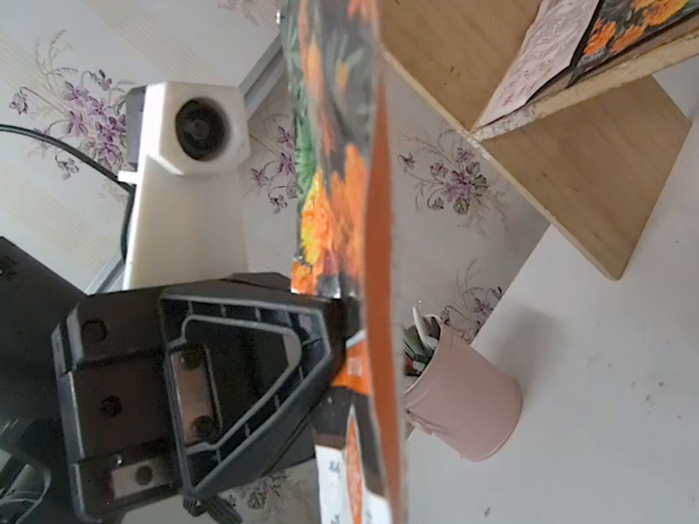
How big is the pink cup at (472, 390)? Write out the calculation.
Real span ~ 8.4 cm
Endpoints: (440, 438), (491, 363)
Span in the image = sqrt((491 - 440)**2 + (438 - 363)**2) = 91 px
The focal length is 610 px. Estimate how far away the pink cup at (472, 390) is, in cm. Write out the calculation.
Depth = focal length * real span / span in the image = 610 * 8.4 / 91 = 56.3 cm
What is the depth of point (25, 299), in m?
0.248
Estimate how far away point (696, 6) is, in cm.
34.1
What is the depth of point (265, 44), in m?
0.723
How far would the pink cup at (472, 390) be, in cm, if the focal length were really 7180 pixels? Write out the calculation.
Depth = focal length * real span / span in the image = 7180 * 8.4 / 91 = 662.8 cm
